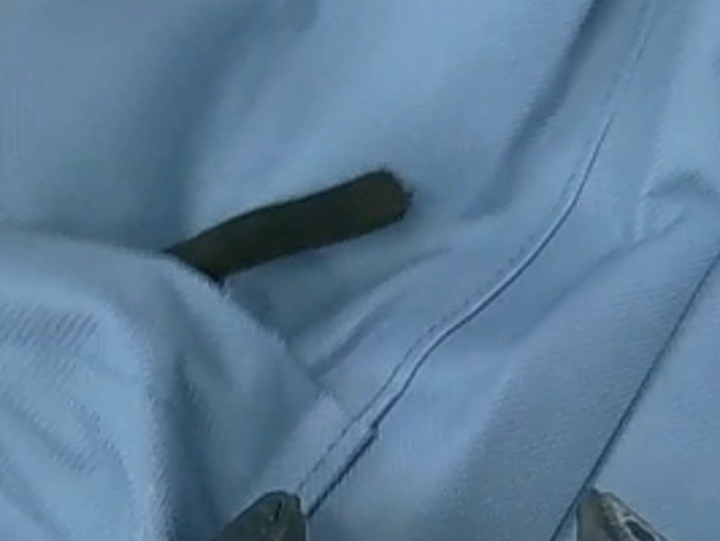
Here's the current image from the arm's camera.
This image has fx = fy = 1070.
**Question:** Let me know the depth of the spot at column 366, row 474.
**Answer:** About 0.172 metres

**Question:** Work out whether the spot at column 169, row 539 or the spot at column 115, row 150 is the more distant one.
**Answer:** The spot at column 115, row 150

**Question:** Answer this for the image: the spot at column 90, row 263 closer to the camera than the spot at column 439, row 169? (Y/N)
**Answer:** Y

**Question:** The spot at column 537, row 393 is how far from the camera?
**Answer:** About 0.175 metres

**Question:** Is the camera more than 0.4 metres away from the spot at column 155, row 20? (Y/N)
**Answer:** N

